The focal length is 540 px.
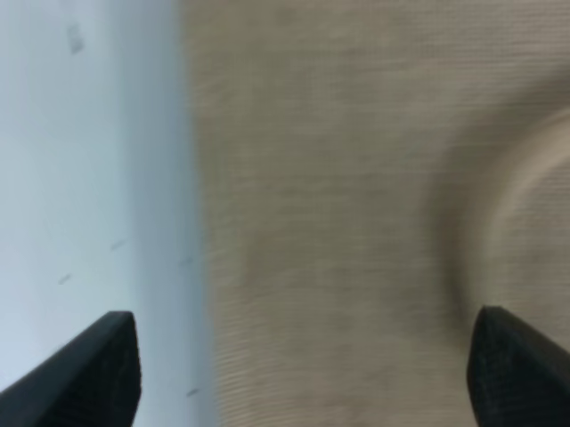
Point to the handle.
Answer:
[501,204]

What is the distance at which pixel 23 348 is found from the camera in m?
0.260
